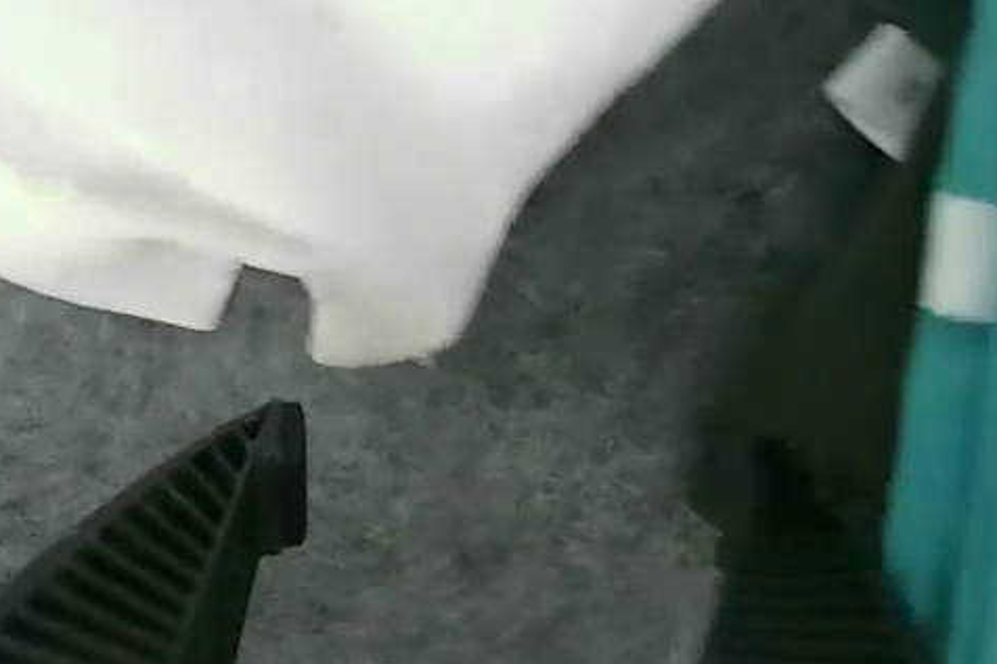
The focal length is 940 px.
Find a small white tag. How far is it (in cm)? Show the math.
Pixel: (884, 89)
Endpoints: (850, 55), (922, 116)
Apparent size = sqrt((922 - 850)^2 + (116 - 55)^2) = 94 px
Actual size ≈ 1.5 cm
Distance from the camera = focal length * actual size / apparent size = 940 * 1.5 / 94 = 15.0 cm
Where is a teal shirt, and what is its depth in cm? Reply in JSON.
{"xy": [985, 185], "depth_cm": 11.7}
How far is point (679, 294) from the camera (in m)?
0.158
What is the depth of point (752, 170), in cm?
15.1
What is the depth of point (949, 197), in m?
0.118
